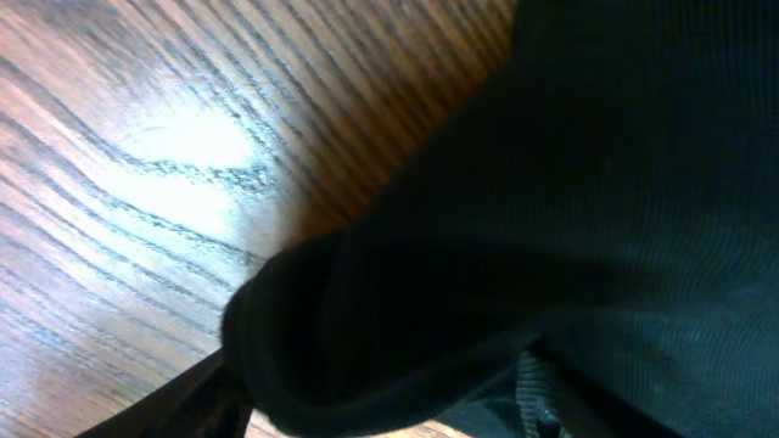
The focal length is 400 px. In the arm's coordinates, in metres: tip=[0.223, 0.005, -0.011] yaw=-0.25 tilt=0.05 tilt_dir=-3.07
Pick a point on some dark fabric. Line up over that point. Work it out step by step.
Dark fabric: pixel (572, 229)
Where the gripper would land: (387, 359)
Error right in the picture ~ 0.035 m
Error up in the picture ~ 0.039 m
Picture right, in the arm's axes = (cos(yaw), sin(yaw)) = (cos(-0.25), sin(-0.25)) = (0.969, -0.247)
Picture up, in the arm's axes = (-sin(yaw), cos(yaw)) = (0.247, 0.969)
Move = error right * picture right + error up * picture up = 0.035 * (0.969, -0.247) + 0.039 * (0.247, 0.969) = (0.044, 0.029) m
Goal = tip + move = (0.223, 0.005) + (0.044, 0.029) = (0.267, 0.034) m
Distance to move = sqrt(0.044**2 + 0.029**2) = 0.053 m
Lined up before the move (within 0.02 m)? 0.053 >= 0.02, so no
